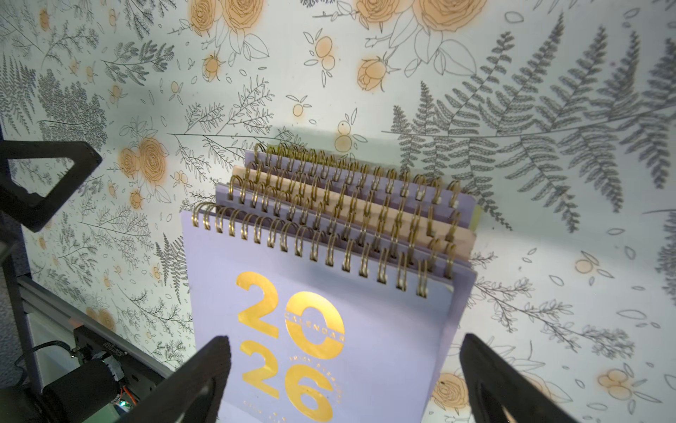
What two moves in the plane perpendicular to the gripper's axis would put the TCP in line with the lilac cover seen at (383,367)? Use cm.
2.0 centimetres right; 2.4 centimetres down
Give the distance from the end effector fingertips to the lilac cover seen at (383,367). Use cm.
3.2 centimetres
